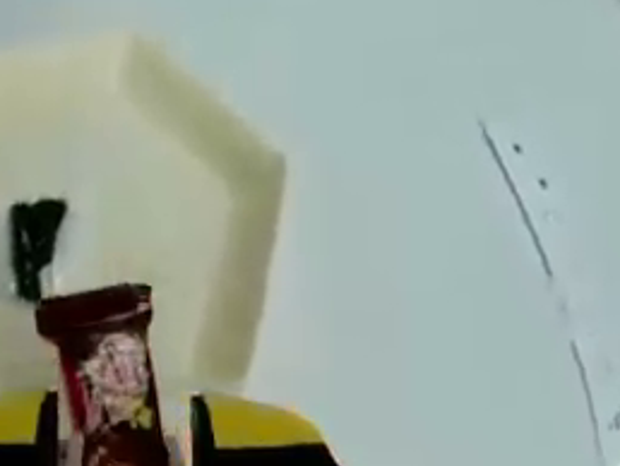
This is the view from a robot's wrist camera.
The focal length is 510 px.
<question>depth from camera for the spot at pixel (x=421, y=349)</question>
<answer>11.3 inches</answer>
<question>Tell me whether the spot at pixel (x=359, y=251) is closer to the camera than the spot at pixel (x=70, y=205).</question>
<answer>no</answer>
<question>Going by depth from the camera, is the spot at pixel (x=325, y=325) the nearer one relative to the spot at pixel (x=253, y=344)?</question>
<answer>no</answer>
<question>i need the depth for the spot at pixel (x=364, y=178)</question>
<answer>12.4 inches</answer>
